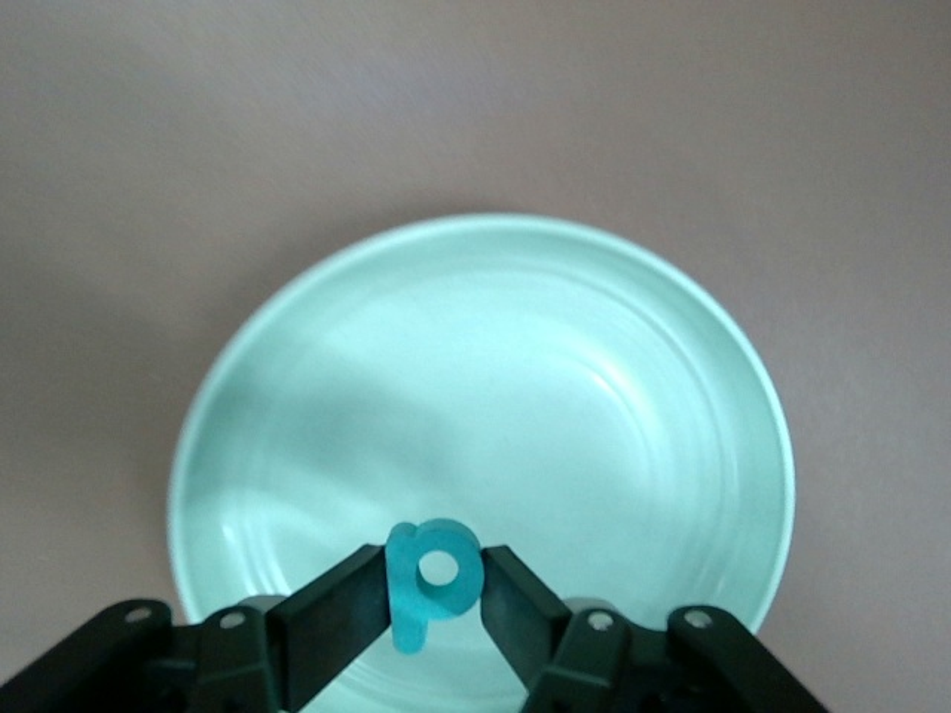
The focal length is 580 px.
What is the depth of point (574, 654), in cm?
9.7
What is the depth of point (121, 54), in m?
0.172
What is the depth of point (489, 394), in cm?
19.4
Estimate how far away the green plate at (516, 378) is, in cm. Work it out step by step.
Real size ≈ 18.3 cm
Opposite edges: (189, 414), (785, 425)
Apparent size = √((785 − 189)² + (425 − 414)²) = 596 px
Distance from the camera = focal length × real size / apparent size = 580 × 18.3 / 596 = 17.8 cm
